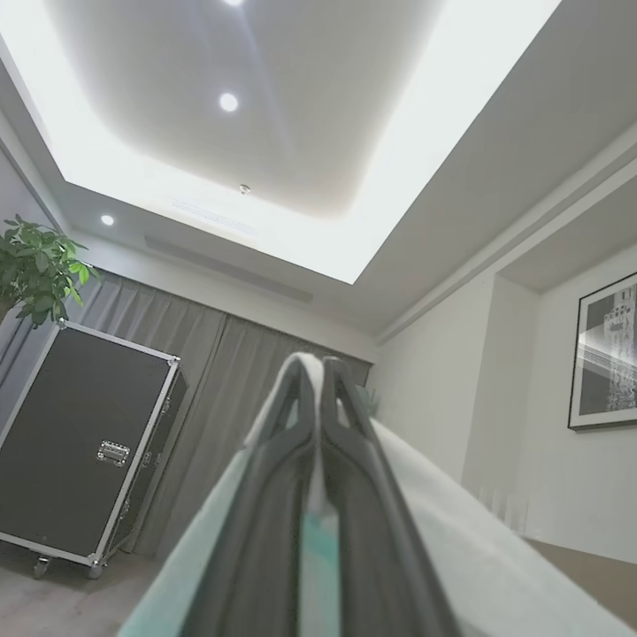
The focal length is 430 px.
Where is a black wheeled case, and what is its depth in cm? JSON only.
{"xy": [75, 441], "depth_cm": 232.9}
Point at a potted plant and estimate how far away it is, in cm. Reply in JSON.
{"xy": [23, 266], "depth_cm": 274.8}
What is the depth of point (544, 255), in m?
2.09
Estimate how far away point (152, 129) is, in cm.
267.3
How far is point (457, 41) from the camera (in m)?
1.65
